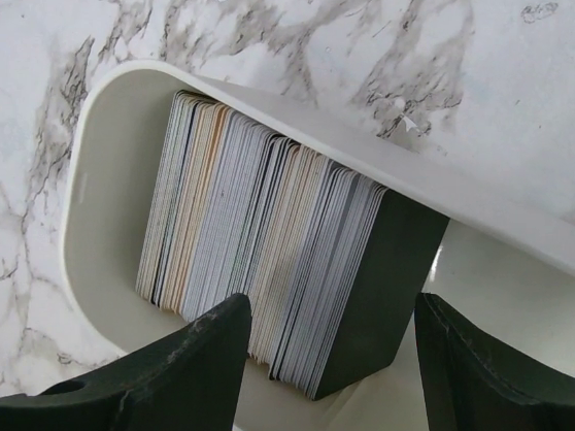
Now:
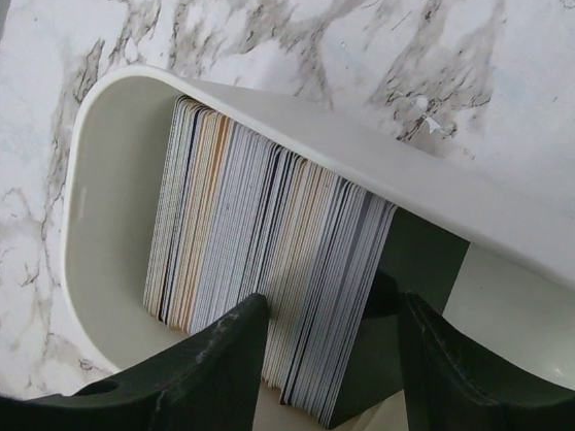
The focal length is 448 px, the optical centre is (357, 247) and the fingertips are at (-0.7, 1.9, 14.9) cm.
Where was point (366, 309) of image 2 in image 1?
[353, 288]
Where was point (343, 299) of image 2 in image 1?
[331, 276]
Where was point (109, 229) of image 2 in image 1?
[107, 214]
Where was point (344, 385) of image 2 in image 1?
[331, 357]
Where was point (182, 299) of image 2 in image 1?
[176, 281]
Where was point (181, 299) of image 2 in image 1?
[175, 281]
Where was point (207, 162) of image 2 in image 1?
[204, 151]
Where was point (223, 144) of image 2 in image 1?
[219, 135]
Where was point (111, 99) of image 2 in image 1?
[117, 90]
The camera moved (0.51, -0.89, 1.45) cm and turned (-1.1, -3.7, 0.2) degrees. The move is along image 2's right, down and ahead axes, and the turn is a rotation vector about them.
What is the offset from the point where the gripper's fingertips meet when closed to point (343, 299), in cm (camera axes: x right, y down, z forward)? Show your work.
Same point in image 1: (331, 276)
Lens distortion: small
With the camera's turn undone = (331, 276) rotated by (1.1, 3.7, -0.2) degrees = (360, 267)
Shift in y = 267 - 299 = -32 px
Pixels from centre = 267 - 247 = 20 px
Depth = (focal length × move down - pixels from centre × move ahead) / shift = (448 × (-0.89) - 20 × 1.45) / (-32) = (-398.72 - 29) / (-32) = -427.72 / (-32) = 13.4 cm
Right of the camera = (x - centre x) × depth / focal length = (343 - 357) × 13.4 / 448 = -0.4 cm
Down from the camera = (y - centre y) × depth / focal length = (299 - 247) × 13.4 / 448 = 1.6 cm
From the fingertips = (right, down, depth) - fingertips = (-0.4, 1.6, 13.4) - (-0.7, 1.9, 14.9) = (0.3, -0.3, -1.5) cm
Is that point where the fingertips would close? maybe
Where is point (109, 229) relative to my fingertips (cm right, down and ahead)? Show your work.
Same point in image 1: (107, 214)
Lens distortion: small
With the camera's turn undone = (107, 214) rotated by (1.1, 3.7, -0.2) degrees = (143, 207)
Shift in x = 143 - 109 = 34 px
Pixels from centre = 143 - 357 = -214 px
Depth = (focal length × move right - pixels from centre × move ahead) / shift = (448 × 0.51 - (-214) × 1.45) / 34 = (228.48 - (-310.3)) / 34 = 538.78 / 34 = 15.8 cm
Right of the camera = (x - centre x) × depth / focal length = (109 - 357) × 15.8 / 448 = -8.7 cm
Down from the camera = (y - centre y) × depth / focal length = (229 - 247) × 15.8 / 448 = -0.6 cm
From the fingertips = (right, down, depth) - fingertips = (-8.7, -0.6, 15.8) - (-0.7, 1.9, 14.9) = (-8.0, -2.5, 0.9) cm
Is that point where the fingertips would close? no
